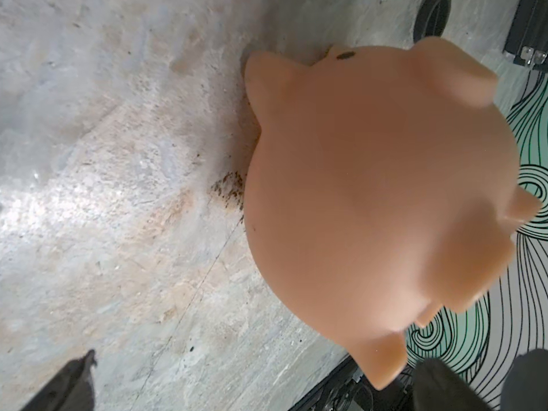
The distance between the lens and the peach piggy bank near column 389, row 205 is 12.4 centimetres.
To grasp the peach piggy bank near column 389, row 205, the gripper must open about 11.5 centimetres.
